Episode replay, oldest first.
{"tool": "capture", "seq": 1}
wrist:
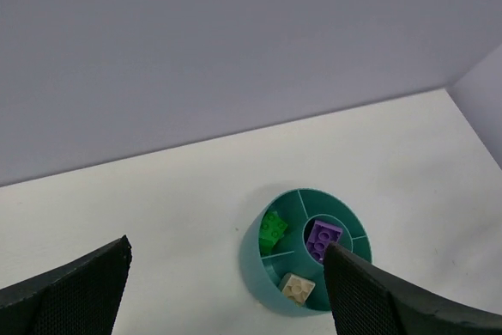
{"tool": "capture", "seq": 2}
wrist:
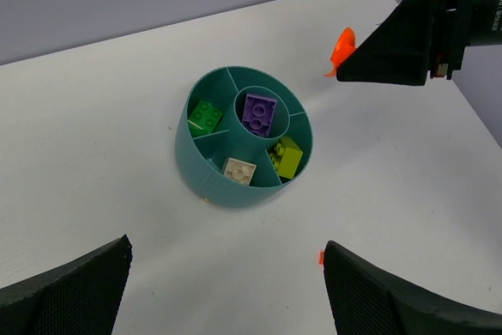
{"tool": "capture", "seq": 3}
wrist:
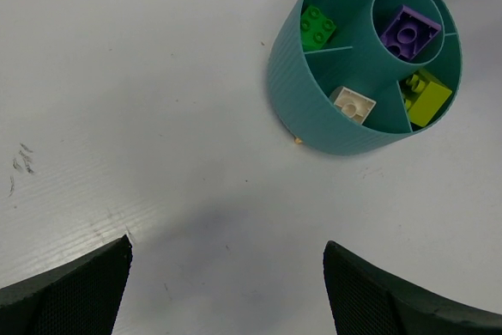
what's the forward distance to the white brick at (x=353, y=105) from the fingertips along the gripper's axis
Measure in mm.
Roughly 158 millimeters
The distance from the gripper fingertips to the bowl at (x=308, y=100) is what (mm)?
Roughly 157 millimeters
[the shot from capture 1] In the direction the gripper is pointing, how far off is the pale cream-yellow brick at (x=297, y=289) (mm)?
Roughly 93 millimeters
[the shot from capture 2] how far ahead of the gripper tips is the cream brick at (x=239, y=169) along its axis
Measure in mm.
Roughly 181 millimeters
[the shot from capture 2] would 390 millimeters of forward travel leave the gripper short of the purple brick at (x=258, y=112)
No
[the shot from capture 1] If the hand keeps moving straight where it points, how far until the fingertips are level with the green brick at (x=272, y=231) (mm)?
Roughly 166 millimeters
